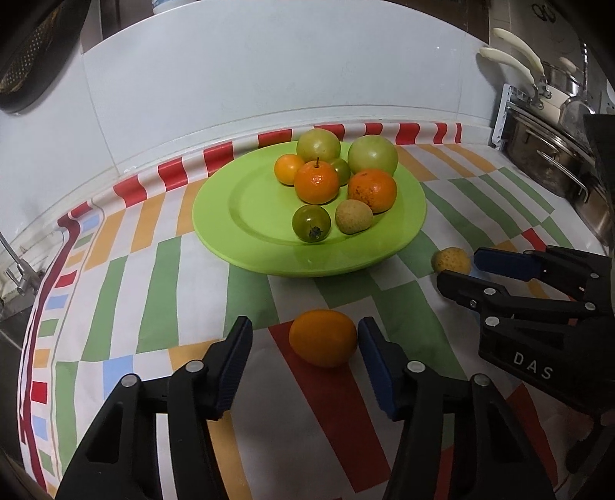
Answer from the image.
Operator: When you look at this picture and think about how far things are from the camera, which would you say is nearer, the tan fruit seen at column 353, row 215 or the orange fruit seen at column 321, row 335?
Robot: orange fruit
Operator: Of the two, the green tomato seen at column 310, row 221 and the green plate seen at column 242, row 210, which is closest to the camera?
Robot: green tomato
Operator: Tell me the width of the green tomato seen at column 310, row 221 in the real world. Give it in inches. Round it. Digits only.
Robot: 1
Operator: Let's figure out how wide the tan fruit seen at column 353, row 215 is. Give it in inches. Round it. Digits only.
Robot: 1
